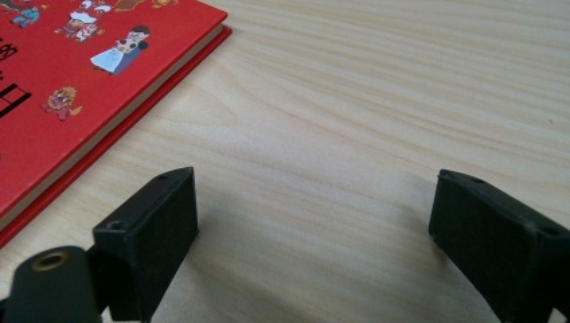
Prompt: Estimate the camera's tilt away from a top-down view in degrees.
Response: approximately 29 degrees

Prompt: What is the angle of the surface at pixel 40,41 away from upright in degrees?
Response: approximately 90 degrees

